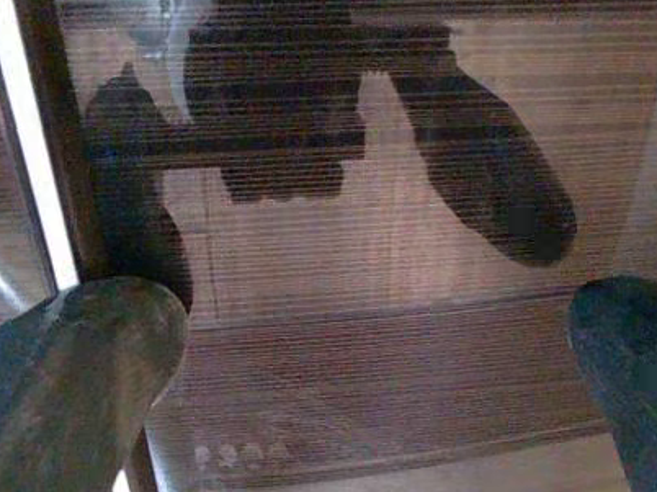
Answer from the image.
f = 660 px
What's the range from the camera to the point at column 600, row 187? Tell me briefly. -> Estimated at 10.8cm.
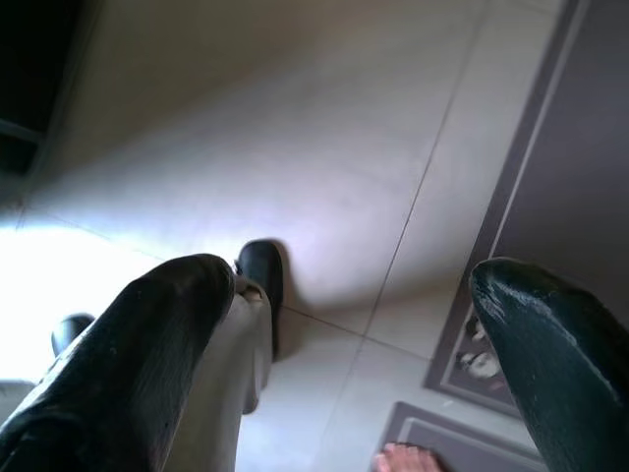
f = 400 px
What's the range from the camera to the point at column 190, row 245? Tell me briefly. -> Estimated at 62.8cm.
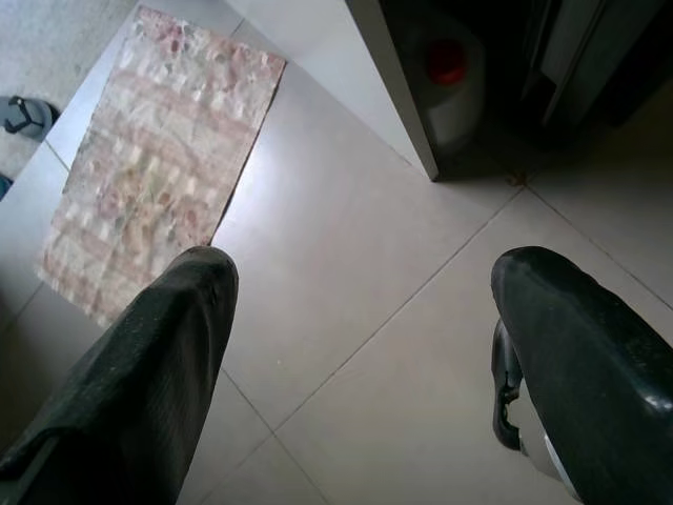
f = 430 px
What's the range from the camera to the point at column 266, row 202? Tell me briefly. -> Estimated at 77.1cm.
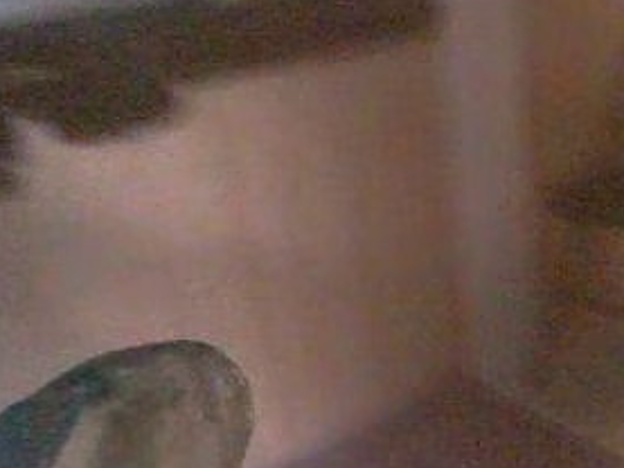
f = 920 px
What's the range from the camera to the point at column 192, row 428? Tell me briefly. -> Estimated at 8.4cm.
